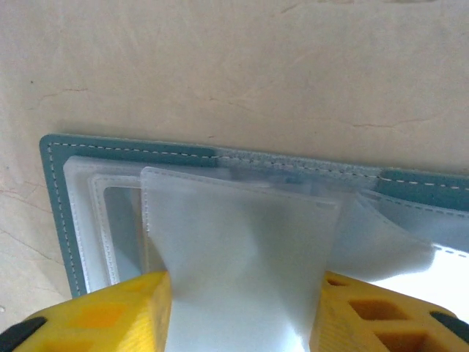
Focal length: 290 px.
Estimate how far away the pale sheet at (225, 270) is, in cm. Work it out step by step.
True size: about 4.6 cm
Edges: (162, 260), (319, 286)
Size in pixels = sqrt((319 - 162)^2 + (286 - 260)^2) = 159 px
Distance = focal length * true size / size in pixels = 290 * 4.6 / 159 = 8.4 cm
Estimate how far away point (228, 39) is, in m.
0.072
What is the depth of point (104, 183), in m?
0.092
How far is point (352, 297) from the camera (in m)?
0.071
